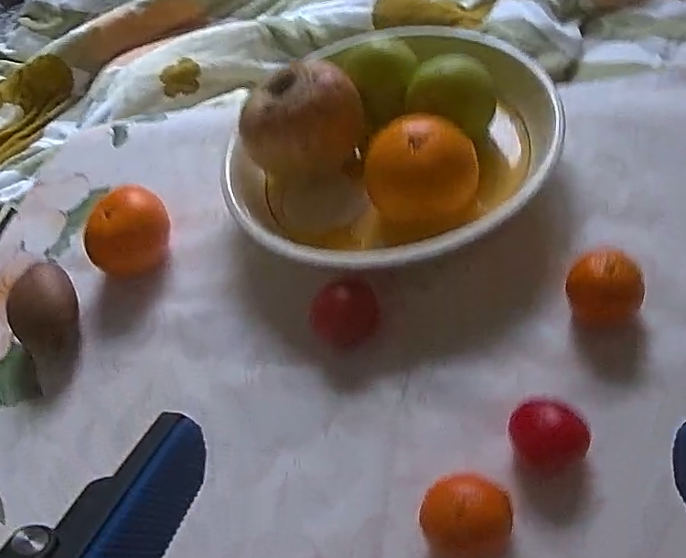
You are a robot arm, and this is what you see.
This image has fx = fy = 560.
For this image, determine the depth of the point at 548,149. 10.6 inches
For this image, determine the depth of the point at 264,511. 9.4 inches
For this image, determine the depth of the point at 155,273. 13.4 inches
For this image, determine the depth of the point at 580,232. 10.8 inches
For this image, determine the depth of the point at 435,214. 10.6 inches
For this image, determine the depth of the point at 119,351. 12.4 inches
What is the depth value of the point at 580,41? 25.7 inches
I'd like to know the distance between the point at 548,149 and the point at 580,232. 1.9 inches
